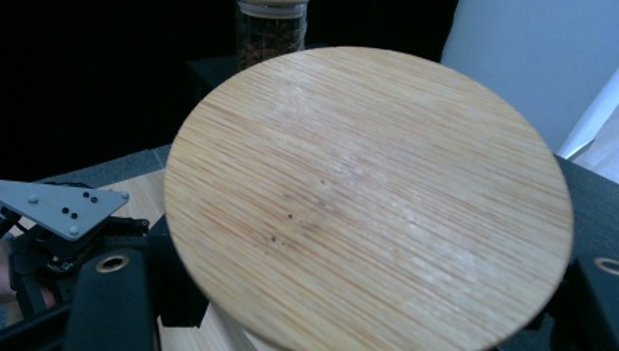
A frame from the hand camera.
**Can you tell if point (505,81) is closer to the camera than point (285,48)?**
no

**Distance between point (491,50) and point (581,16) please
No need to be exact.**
1 foot

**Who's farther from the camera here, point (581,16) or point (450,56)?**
point (450,56)

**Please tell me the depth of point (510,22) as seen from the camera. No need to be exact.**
5 feet

